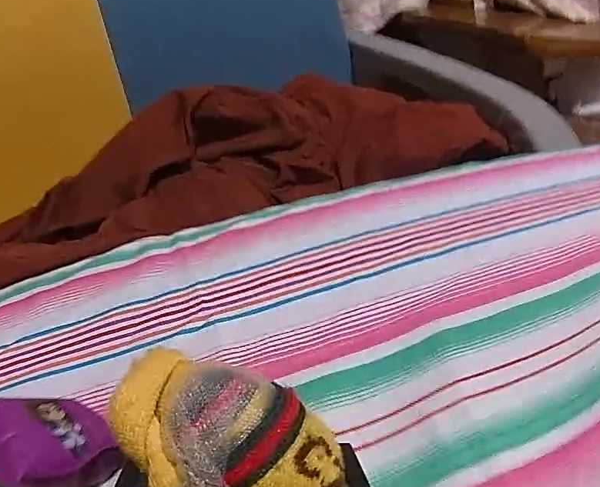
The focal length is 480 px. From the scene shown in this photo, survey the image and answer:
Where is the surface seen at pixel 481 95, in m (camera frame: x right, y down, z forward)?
(0.197, -0.167, 0.473)

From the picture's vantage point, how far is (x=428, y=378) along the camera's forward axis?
6.42 inches

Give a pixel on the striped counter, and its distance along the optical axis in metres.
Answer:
(598, 331), 0.170 metres

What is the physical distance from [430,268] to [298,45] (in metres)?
0.626

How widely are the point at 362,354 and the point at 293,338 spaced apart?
29mm

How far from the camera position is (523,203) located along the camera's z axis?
0.834 ft

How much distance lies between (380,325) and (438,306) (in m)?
0.028

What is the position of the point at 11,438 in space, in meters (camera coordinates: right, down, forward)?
(-0.087, 0.057, 0.115)

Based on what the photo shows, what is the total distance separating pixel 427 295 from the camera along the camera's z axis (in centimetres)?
20.0

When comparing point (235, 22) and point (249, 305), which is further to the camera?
point (235, 22)

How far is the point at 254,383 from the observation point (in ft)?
0.329

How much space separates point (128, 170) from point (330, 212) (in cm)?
19.6

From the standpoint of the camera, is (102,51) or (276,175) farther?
(102,51)

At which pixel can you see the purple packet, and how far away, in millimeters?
(34,443), 113 millimeters

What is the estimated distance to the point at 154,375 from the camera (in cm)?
10.4

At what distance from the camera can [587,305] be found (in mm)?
183

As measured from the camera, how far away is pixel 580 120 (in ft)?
2.375

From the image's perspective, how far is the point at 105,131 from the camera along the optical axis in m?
0.692

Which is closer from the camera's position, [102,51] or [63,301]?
[63,301]
